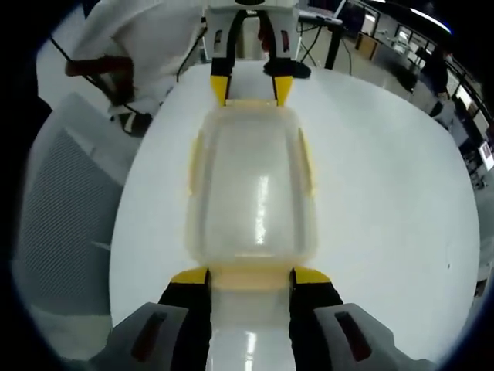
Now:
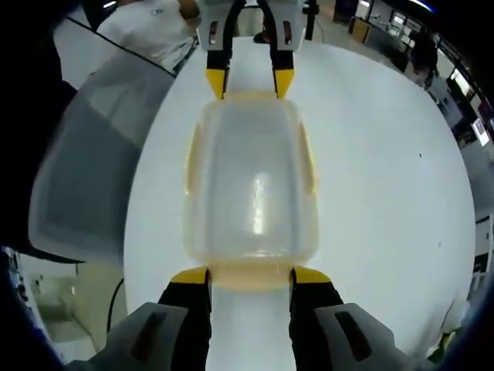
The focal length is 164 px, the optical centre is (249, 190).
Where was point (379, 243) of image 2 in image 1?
out of view
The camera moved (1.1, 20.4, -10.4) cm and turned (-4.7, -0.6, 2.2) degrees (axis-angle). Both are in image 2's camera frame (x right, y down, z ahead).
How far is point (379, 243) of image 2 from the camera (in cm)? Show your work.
In image 1: out of view, so can't triangulate
Depth ≈ 17.0 cm
